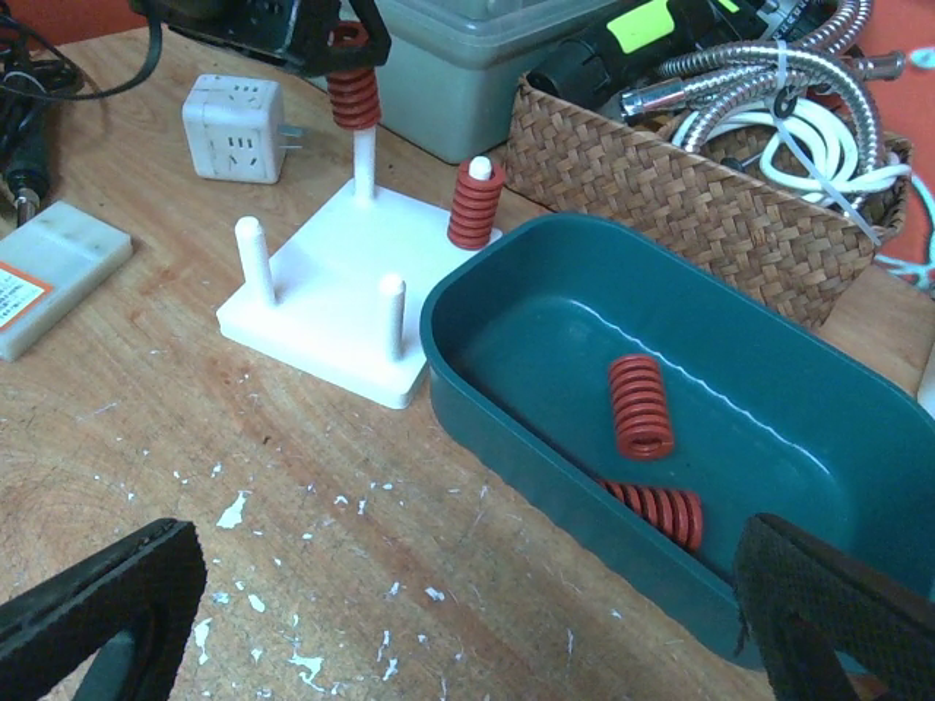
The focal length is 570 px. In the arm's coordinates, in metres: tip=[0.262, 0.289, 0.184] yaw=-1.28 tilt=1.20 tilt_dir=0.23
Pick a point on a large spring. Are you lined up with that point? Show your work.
Large spring: pixel (349, 98)
Spot straight below the gripper: below the image
Gap right in the image ≈ -0.061 m
Gap up in the image ≈ 0.284 m
Image right, in the arm's axes = (cos(yaw), sin(yaw)) = (cos(-1.28), sin(-1.28)) = (0.287, -0.958)
Image up, in the arm's axes = (-sin(yaw), cos(yaw)) = (0.958, 0.287)
Move = gap right × image right + gap up × image up = -0.061 × (0.287, -0.958) + 0.284 × (0.958, 0.287) = (0.255, 0.140) m
Goal = tip + move = (0.262, 0.289) + (0.255, 0.140) = (0.517, 0.429) m
Distance to move = √(0.255² + 0.140²) = 0.291 m
Lined up (within 0.02 m)? 0.291 ≥ 0.02, so no
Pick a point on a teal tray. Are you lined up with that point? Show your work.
Teal tray: pixel (504, 416)
Spot straight below the gripper: below the image
Gap right in the image ≈ 0.031 m
Gap up in the image ≈ 0.099 m
Image right, in the arm's axes = (cos(yaw), sin(yaw)) = (cos(-1.28), sin(-1.28)) = (0.287, -0.958)
Image up, in the arm's axes = (-sin(yaw), cos(yaw)) = (0.958, 0.287)
Move = gap right × image right + gap up × image up = 0.031 × (0.287, -0.958) + 0.099 × (0.958, 0.287) = (0.104, -0.001) m
Goal = tip + move = (0.262, 0.289) + (0.104, -0.001) = (0.366, 0.288) m
Distance to move = √(0.104² + (-0.001)²) = 0.104 m
Lined up (within 0.02 m)? 0.104 ≥ 0.02, so no
